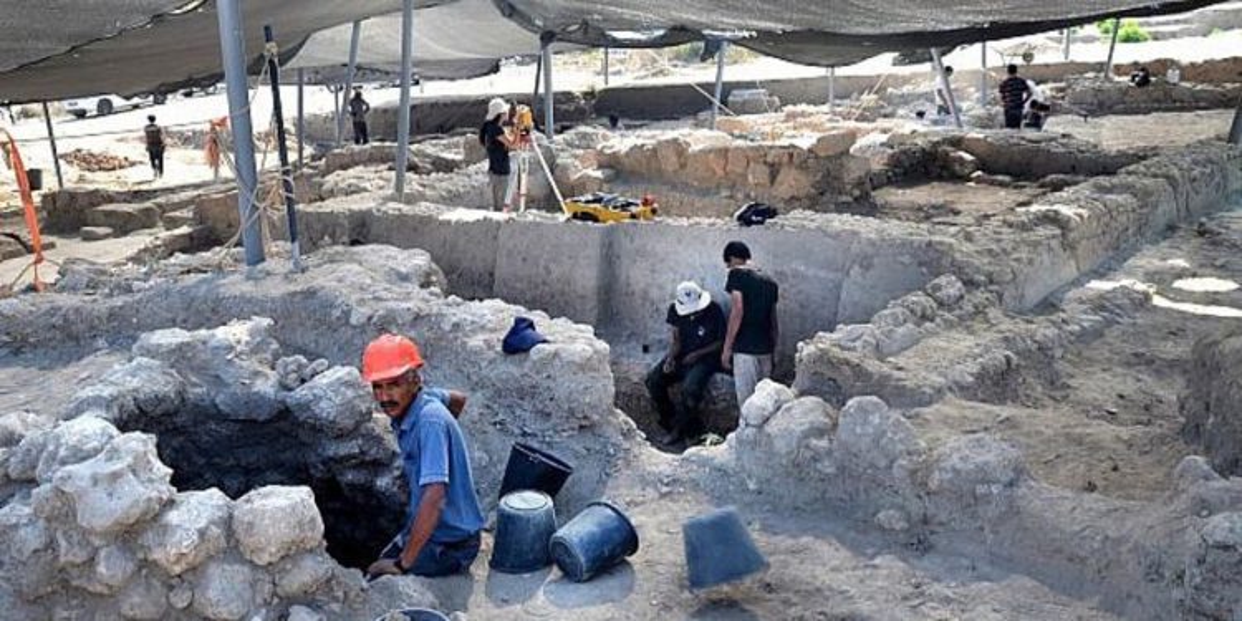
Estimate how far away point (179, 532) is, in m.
3.299
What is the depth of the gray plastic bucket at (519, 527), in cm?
399.8
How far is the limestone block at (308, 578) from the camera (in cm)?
340.2
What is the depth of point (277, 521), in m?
3.355
